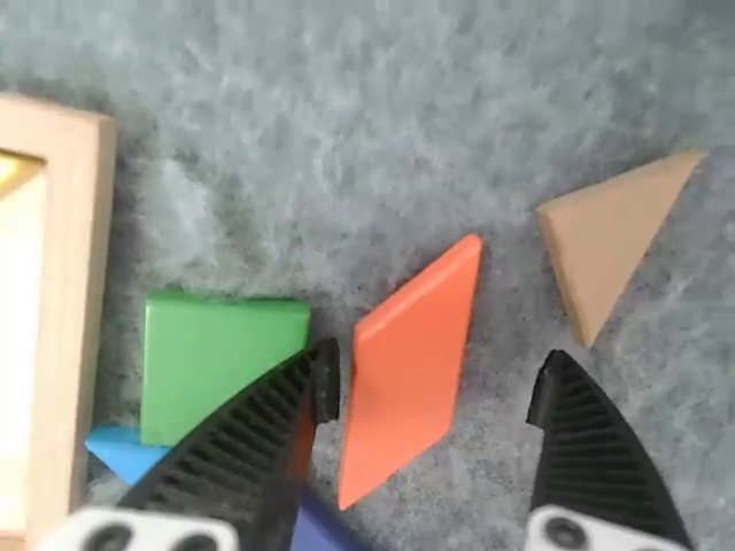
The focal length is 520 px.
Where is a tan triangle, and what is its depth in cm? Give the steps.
Location: (609, 237)
Edge pixels: (557, 198), (647, 251)
Apparent span = sqrt((647 - 557)^2 + (251 - 198)^2) = 104 px
Real span ≈ 2.2 cm
Depth = focal length * real span / apparent span = 520 * 2.2 / 104 = 11.0 cm
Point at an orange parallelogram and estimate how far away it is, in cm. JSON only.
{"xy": [408, 372], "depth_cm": 11.4}
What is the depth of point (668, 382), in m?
0.131
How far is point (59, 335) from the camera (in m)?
0.111
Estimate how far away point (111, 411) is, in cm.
12.7
